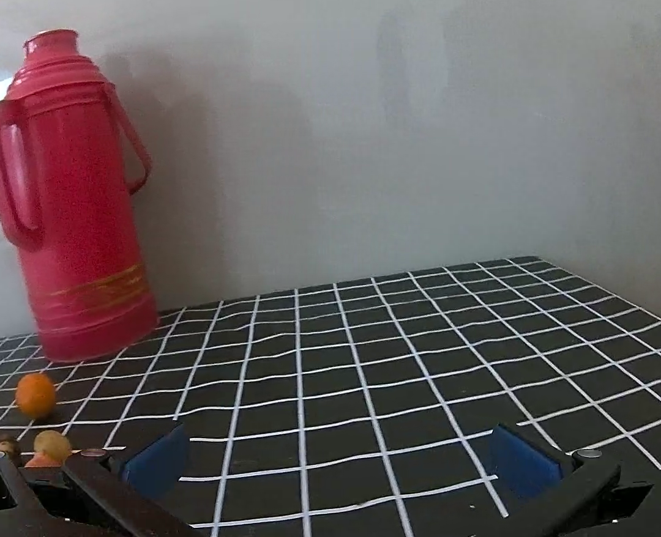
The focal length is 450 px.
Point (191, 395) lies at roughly 13.3 in from the camera.
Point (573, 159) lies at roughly 22.9 in from the camera.
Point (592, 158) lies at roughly 22.9 in from the camera.
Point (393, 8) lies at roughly 20.4 in from the camera.
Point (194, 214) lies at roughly 21.8 in from the camera.
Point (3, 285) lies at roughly 21.4 in from the camera.
